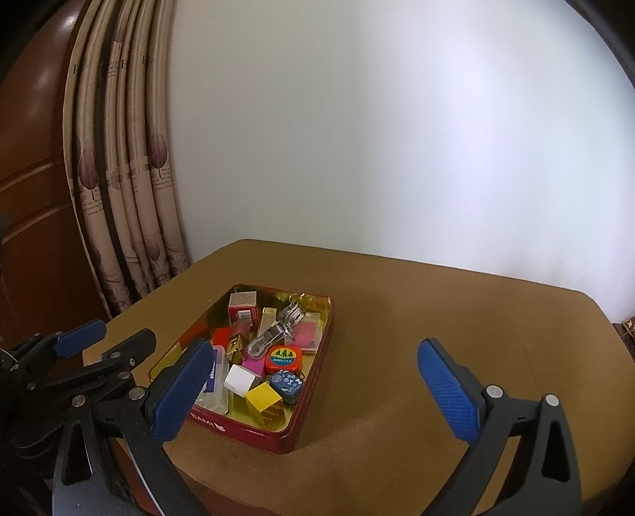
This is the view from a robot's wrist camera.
(1) The point at (303, 98) or the point at (486, 334), which one's closer?
Solution: The point at (486, 334) is closest.
(2) In this picture, how far from the camera is the plain white wall at (377, 139)?
Solution: That's 511 millimeters.
(3) Can you tell how far the point at (227, 278) is from the camera?
Solution: It's 613 millimeters away.
(4) Would you say the point at (260, 147) sits under 500 millimeters away from the camera? Return a boolean.
Solution: False
